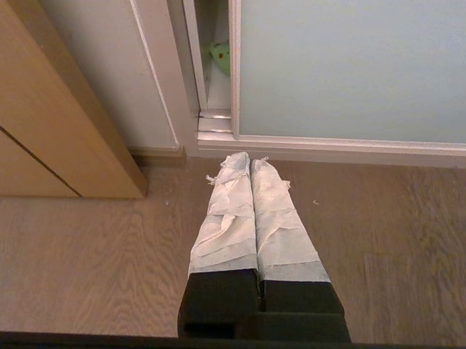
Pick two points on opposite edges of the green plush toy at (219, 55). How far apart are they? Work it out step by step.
Physical size ≈ 6.4 cm
Opposite edges: (219, 43), (220, 70)
Apparent size = √((220 - 219)² + (70 - 43)²) = 27 px
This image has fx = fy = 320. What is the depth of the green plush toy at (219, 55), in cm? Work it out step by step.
Distance = focal length × physical size / apparent size = 320 × 6.4 / 27 = 75.9 cm
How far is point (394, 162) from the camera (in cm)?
77.9
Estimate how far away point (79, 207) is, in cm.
77.2
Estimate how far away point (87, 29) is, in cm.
46.5
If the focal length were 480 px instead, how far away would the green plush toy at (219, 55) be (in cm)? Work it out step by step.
Distance = focal length × physical size / apparent size = 480 × 6.4 / 27 = 113.8 cm
